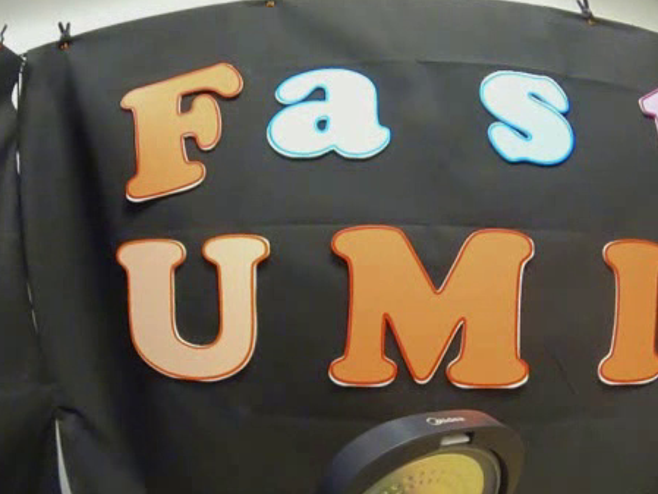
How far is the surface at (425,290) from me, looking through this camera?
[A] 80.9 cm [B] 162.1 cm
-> [A]
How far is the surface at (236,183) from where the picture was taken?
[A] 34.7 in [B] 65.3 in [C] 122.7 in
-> [A]
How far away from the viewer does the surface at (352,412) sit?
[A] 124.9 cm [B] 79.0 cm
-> [B]
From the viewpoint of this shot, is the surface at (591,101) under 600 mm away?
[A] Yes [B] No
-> [B]
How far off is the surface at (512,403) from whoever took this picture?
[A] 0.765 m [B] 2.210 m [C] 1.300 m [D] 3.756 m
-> [A]
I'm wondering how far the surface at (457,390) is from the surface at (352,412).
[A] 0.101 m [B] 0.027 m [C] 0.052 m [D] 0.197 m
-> [D]
